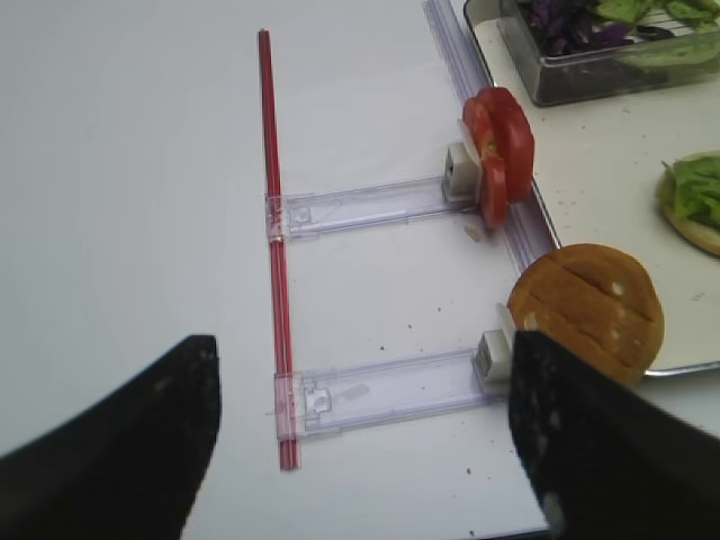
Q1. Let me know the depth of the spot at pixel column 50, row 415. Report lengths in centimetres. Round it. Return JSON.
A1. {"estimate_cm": 32}

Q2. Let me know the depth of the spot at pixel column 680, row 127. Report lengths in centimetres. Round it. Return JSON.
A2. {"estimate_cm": 39}

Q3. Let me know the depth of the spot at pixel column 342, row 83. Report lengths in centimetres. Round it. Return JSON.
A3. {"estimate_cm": 45}

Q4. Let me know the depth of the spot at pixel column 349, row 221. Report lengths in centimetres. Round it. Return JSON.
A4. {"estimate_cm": 38}

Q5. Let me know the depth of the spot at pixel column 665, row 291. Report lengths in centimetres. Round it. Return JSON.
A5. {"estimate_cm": 33}

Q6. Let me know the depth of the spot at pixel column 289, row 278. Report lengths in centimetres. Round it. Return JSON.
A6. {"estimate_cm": 35}

